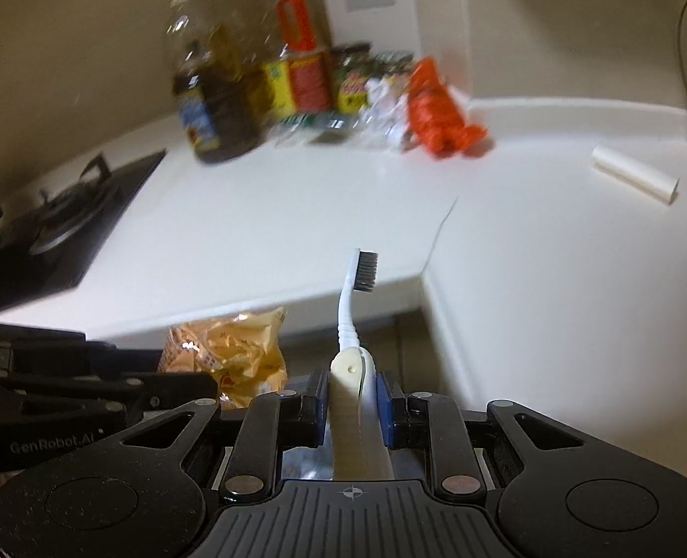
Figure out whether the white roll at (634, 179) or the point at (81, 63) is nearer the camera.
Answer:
the white roll at (634, 179)
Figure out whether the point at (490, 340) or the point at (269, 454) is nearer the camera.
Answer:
the point at (269, 454)
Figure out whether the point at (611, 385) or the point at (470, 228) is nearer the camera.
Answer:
the point at (611, 385)
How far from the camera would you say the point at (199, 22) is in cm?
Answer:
~39.6 cm
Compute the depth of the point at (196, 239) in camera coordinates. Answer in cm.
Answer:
~37.1 cm
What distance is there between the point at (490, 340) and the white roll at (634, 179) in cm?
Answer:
~28.9 cm
